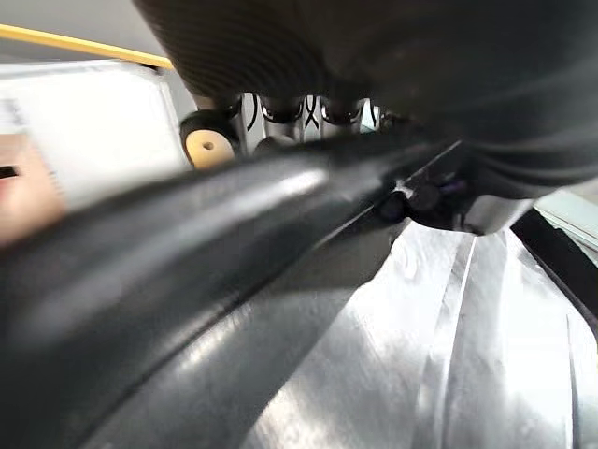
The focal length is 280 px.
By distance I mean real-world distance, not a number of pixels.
Going straight from point (244, 48) to point (177, 335) covers 3 in.
Going straight from point (338, 152) to point (308, 32) covers 1 in.
As the crow flies, point (297, 81) to point (43, 302) is 3 in.
The image puts point (177, 335) at a depth of 3 in.
From the viewpoint of this photo, point (244, 48) is 3 in away.
From the viewpoint of this photo, point (43, 302) is 2 in away.
Measured from the camera, the closer of point (308, 32) and point (337, 306) is point (308, 32).
